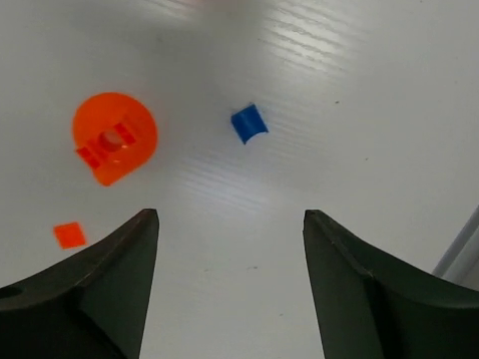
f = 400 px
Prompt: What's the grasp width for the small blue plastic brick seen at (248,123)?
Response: Around 15 millimetres.

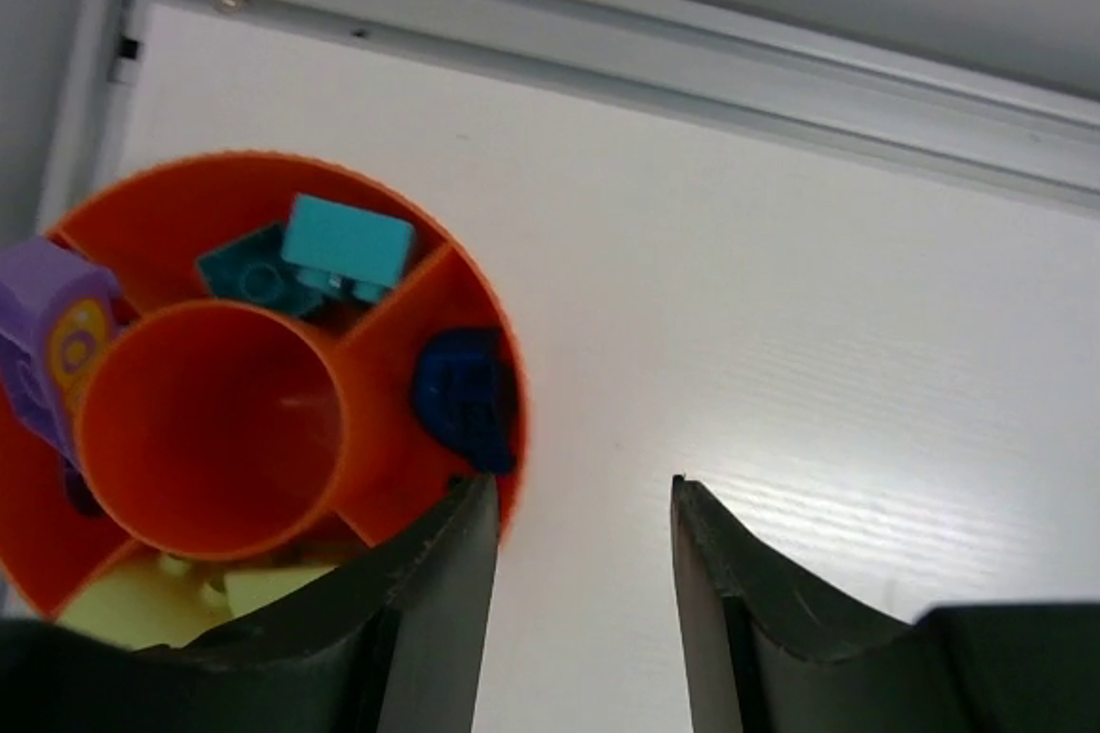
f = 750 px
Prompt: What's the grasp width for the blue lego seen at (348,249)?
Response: Around 33 millimetres.

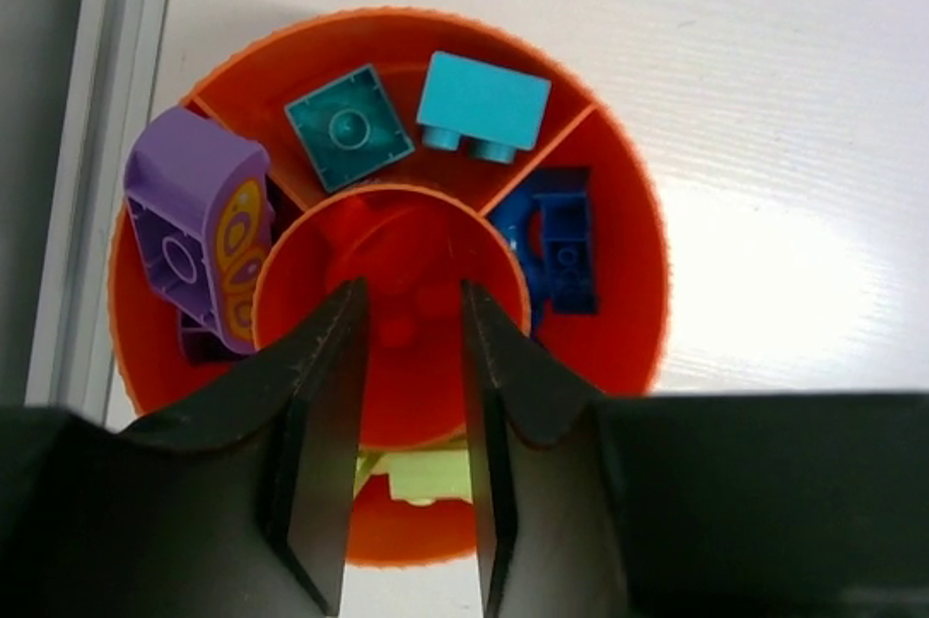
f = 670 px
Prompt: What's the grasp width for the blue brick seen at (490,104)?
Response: Around 19 millimetres.

